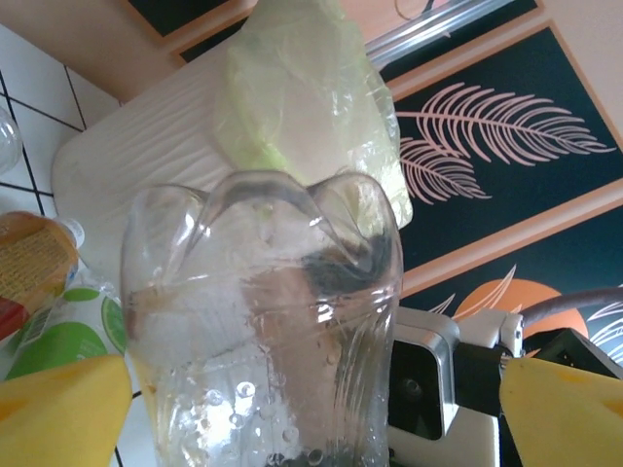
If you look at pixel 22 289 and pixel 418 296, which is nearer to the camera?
pixel 22 289

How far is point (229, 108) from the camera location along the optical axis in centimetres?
30.1

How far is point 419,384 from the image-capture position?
14.1 centimetres

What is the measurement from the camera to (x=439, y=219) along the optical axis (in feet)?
2.36

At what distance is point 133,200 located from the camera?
0.32 m

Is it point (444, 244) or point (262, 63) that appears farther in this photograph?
point (444, 244)

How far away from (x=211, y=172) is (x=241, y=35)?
11.8 centimetres

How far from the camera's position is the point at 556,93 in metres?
0.69

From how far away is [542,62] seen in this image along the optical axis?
703 millimetres

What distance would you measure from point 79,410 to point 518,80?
2.735ft

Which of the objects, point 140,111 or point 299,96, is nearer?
point 299,96

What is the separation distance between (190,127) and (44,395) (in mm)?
278

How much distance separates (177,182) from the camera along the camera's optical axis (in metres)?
0.32

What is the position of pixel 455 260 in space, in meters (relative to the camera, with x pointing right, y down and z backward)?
(0.268, 0.045, -0.709)

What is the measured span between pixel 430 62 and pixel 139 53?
20.60 inches

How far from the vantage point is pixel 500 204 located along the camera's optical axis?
0.70m

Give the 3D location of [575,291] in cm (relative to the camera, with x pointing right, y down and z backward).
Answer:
(46.5, 9.7, -66.6)

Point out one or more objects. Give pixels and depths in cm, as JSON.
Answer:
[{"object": "green-labelled bottle", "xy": [76, 331], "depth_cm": 25.1}]
